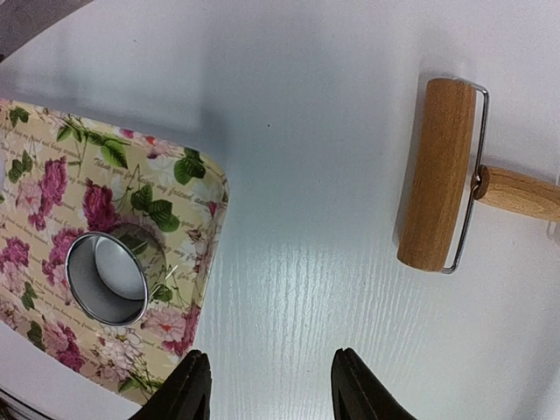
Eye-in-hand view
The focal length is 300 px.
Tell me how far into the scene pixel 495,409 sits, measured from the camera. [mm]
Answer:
Around 197 mm
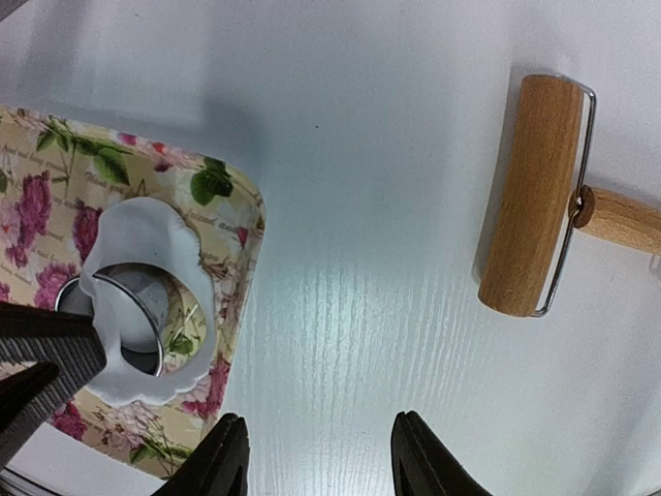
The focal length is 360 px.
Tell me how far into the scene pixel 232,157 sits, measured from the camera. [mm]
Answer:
Around 152 mm
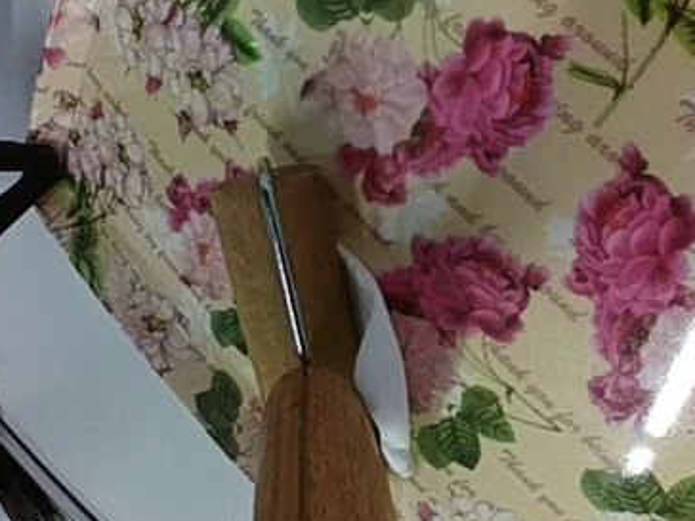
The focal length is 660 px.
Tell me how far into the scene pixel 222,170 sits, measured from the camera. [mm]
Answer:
Around 185 mm
